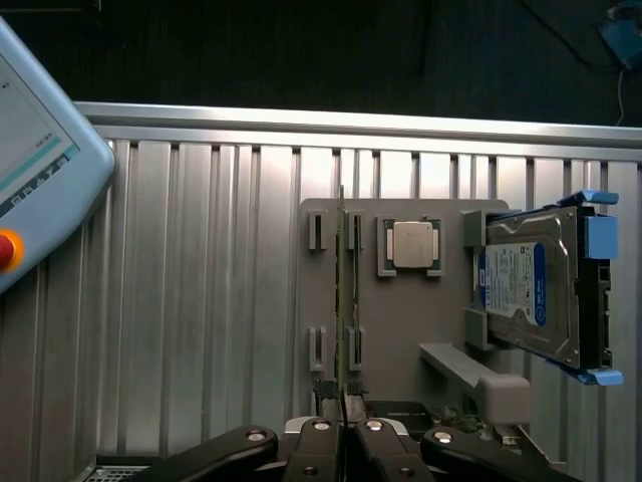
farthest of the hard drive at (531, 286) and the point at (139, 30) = The point at (139, 30).
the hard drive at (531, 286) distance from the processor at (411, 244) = 11 cm.
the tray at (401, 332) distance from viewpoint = 38 cm.
